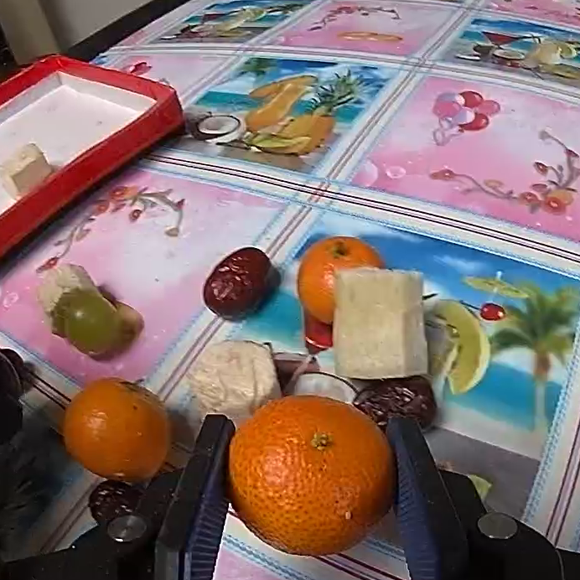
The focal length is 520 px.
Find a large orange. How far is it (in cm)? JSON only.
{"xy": [309, 463], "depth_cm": 9.8}
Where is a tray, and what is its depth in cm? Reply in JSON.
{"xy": [90, 116], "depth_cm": 34.9}
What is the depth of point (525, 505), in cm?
14.3
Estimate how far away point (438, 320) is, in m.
0.195
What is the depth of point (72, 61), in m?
0.363
